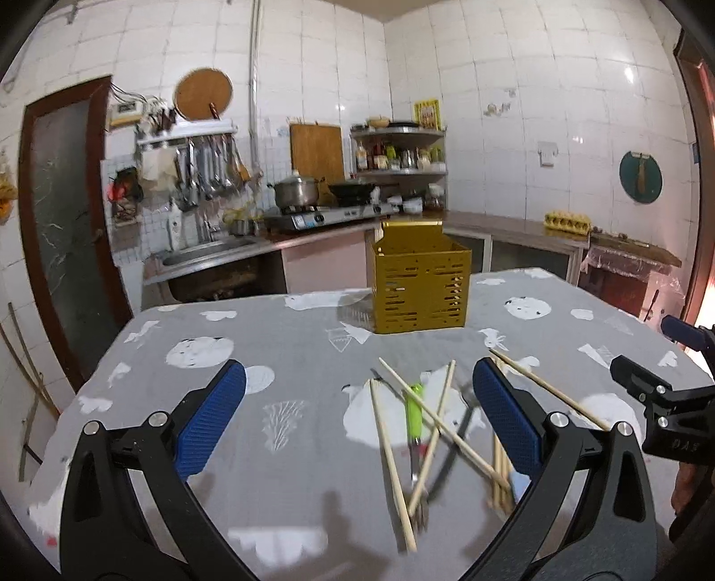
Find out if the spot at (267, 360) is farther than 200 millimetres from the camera yep
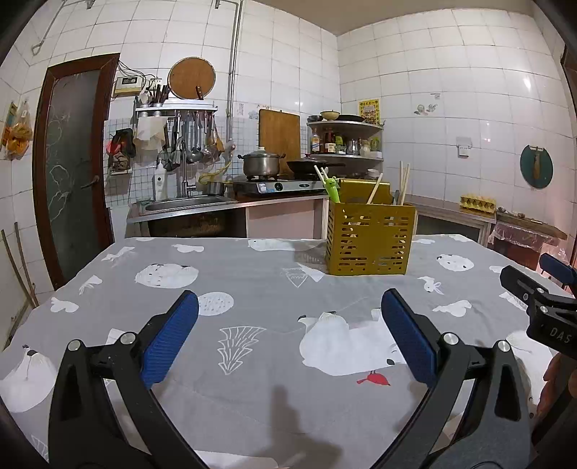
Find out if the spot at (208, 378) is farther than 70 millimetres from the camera yep
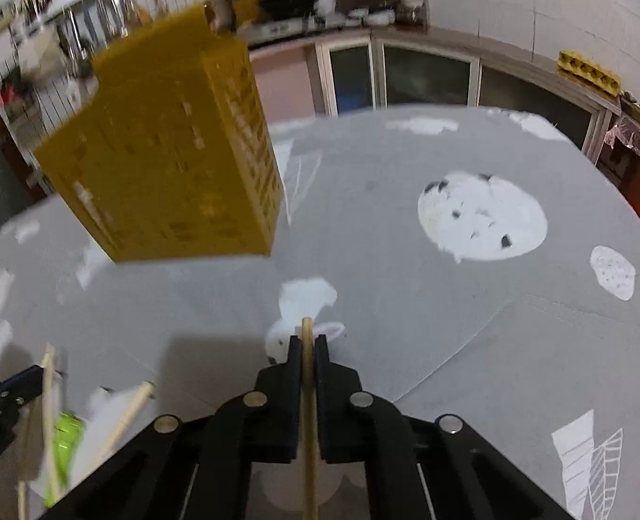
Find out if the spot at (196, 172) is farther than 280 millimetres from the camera nope
